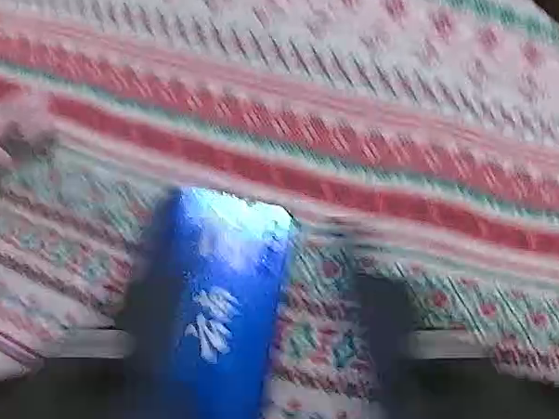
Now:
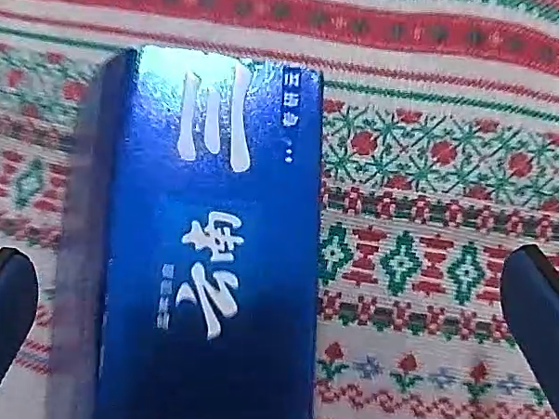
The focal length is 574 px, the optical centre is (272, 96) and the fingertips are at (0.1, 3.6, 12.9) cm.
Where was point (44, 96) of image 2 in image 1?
[115, 211]
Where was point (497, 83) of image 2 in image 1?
[431, 241]
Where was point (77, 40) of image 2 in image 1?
[142, 175]
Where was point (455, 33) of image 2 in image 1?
[407, 204]
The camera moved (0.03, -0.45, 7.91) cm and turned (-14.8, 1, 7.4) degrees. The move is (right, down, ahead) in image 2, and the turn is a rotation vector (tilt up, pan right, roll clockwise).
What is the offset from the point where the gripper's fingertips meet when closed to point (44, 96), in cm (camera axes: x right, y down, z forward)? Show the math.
Match in image 1: (115, 211)
Lens distortion: too large to triangulate
Depth by eye: about 16.9 cm
Right of the camera: about -7.1 cm
Down from the camera: about 0.0 cm
From the fingertips = (right, down, depth) - fingertips = (-7.1, 0.0, 16.9) - (0.1, 3.6, 12.9) = (-7.2, -3.6, 4.0) cm
Is that point where the fingertips would close? no
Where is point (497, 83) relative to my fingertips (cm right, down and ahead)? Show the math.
Match in image 1: (431, 241)
Lens distortion: large, but it has little effect on this depth
Corrected for the turn = (431, 241) rotated by (14.8, -1, -7.4) degrees = (424, 70)
Shift in x = 424 - 497 = -73 px
Pixels from centre = 424 - 272 = 152 px
Depth = (focal length * move right - pixels from centre * move ahead) / shift = (574 * 0.03 - 152 * 7.91) / (-73) = (17.22 - 1202.32) / (-73) = -1185.1 / (-73) = 16.2 cm
Right of the camera: about 6.7 cm
Down from the camera: about -0.4 cm
From the fingertips = (right, down, depth) - fingertips = (6.7, -0.4, 16.2) - (0.1, 3.6, 12.9) = (6.6, -4.0, 3.3) cm
Is that point where the fingertips would close? no
